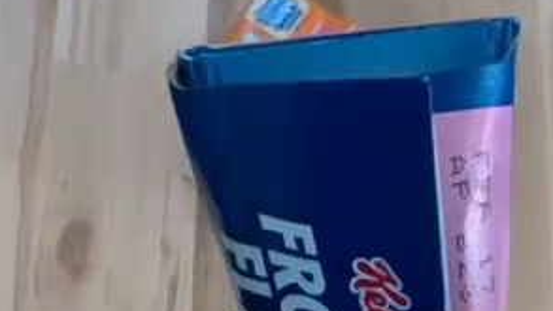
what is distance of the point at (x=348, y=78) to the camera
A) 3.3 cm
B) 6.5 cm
B
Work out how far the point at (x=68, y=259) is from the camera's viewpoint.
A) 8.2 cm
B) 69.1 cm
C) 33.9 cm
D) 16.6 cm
C
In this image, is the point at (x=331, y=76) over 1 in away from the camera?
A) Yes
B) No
A
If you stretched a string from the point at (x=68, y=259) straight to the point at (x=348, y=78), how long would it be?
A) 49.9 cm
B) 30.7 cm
B
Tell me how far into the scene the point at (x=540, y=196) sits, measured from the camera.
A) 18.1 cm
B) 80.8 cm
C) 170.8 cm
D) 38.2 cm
D
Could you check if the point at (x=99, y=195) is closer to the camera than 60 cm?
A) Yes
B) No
A
